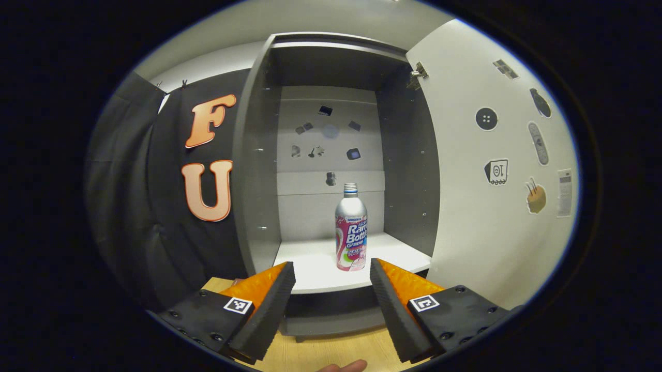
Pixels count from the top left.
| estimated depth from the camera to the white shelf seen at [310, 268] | 346 millimetres |
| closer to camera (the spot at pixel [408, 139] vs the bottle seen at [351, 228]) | the bottle seen at [351, 228] |
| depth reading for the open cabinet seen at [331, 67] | 394 millimetres |
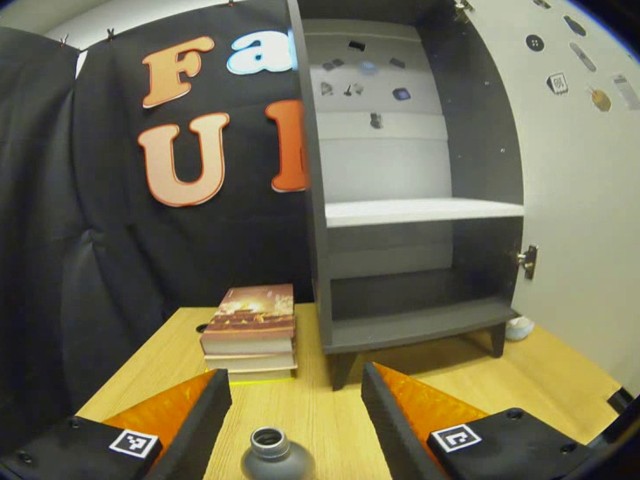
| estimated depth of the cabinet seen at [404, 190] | 705 millimetres |
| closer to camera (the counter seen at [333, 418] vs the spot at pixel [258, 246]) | the counter seen at [333, 418] |
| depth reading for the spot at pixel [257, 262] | 896 millimetres |
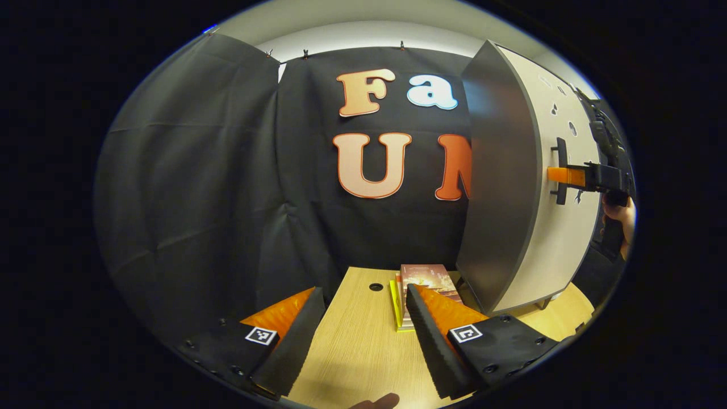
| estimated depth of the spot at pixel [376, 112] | 737 millimetres |
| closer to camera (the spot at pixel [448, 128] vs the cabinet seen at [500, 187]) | the cabinet seen at [500, 187] |
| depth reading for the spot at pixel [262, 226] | 716 millimetres |
